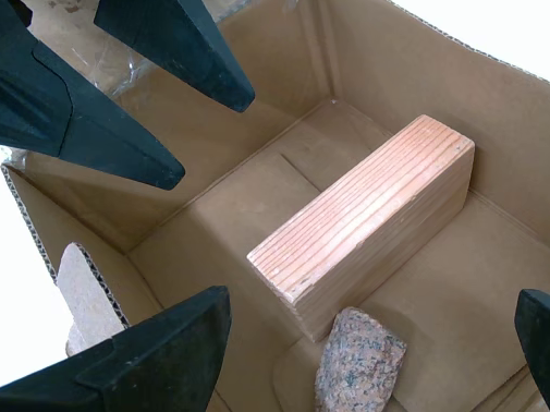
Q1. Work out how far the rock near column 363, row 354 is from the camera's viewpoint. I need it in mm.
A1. Roughly 202 millimeters.

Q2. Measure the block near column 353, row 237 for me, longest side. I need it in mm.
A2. Roughly 124 millimeters.

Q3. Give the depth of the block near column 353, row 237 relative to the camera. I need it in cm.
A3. Roughly 19.9 centimeters.

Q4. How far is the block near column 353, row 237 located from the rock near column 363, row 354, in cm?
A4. Roughly 5.6 centimeters.

